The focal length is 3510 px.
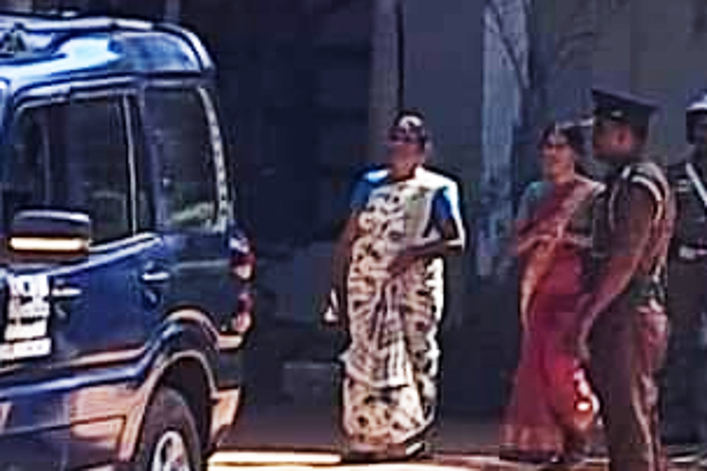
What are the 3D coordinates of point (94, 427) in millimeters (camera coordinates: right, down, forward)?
(-877, 652, 11876)

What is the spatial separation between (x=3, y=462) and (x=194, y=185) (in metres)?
2.10

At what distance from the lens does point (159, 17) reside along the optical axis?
24.3 meters

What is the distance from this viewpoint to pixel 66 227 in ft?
35.9

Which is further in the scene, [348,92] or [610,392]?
[348,92]

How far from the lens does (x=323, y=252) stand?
2474cm

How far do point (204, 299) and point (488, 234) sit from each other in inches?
360

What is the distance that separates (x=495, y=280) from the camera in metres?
21.5

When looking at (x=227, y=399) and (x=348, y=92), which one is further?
(x=348, y=92)

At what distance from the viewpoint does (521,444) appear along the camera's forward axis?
698 inches

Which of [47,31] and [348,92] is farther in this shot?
[348,92]

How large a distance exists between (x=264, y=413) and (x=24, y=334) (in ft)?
31.3

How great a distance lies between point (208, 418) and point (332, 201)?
1203cm

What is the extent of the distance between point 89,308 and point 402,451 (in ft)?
20.9

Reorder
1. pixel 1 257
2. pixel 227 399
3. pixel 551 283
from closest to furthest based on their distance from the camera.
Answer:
pixel 1 257 → pixel 227 399 → pixel 551 283

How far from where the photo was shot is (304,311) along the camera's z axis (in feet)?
80.3

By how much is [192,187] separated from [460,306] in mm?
8715

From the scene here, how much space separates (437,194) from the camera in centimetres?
1759

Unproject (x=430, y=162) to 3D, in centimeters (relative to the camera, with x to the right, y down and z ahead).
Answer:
(53, -51, 2426)

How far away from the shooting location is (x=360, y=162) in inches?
980

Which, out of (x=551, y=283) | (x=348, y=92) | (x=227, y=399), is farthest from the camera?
(x=348, y=92)

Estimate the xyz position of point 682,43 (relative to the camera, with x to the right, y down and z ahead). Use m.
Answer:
(2.24, -1.31, 24.08)

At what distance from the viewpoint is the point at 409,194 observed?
57.8ft
